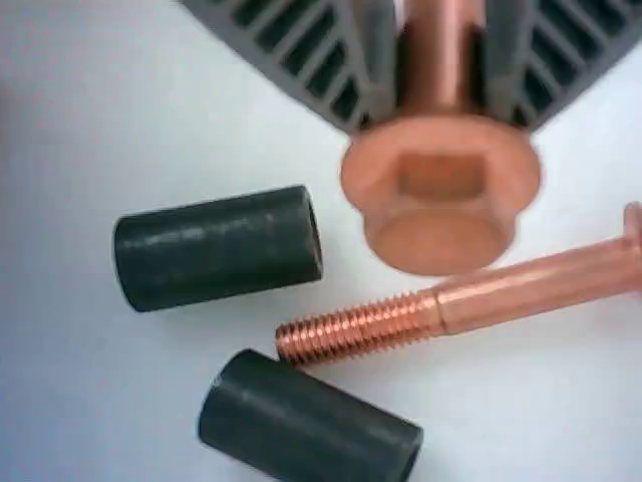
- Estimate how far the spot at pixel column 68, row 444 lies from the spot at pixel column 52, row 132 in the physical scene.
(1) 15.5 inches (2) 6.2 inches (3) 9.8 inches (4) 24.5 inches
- (2)
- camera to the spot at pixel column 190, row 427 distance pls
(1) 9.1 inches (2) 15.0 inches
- (1)
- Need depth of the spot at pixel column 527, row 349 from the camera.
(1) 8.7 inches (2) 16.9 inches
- (1)
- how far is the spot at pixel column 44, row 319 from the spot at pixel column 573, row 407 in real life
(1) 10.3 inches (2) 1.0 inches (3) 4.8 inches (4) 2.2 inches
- (1)
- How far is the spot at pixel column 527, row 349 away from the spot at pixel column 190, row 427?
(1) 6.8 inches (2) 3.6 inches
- (1)
